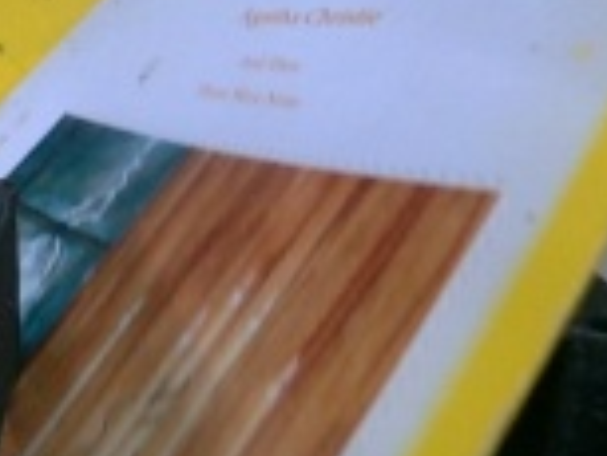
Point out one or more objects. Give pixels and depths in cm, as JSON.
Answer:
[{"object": "cover", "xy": [331, 120], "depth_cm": 11.0}]

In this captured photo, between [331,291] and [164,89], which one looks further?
[164,89]

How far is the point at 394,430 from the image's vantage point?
0.280ft

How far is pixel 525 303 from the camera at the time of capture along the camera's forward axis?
7.5cm

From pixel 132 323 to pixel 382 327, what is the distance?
32mm

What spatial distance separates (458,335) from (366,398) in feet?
0.035

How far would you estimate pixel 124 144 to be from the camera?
0.125 metres

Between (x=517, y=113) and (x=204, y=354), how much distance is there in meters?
0.043

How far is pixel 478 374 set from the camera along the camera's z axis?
7.9 centimetres

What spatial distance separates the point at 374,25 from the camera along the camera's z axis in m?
0.116

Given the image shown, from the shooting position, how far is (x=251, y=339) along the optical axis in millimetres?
97

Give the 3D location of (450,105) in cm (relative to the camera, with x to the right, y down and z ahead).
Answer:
(1.6, -1.4, 10.2)

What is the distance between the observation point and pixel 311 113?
0.112m

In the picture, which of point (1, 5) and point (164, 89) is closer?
point (164, 89)

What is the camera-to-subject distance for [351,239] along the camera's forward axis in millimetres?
98

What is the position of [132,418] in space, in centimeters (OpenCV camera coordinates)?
(-1.9, 2.2, 9.7)

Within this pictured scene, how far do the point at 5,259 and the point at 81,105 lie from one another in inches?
2.10
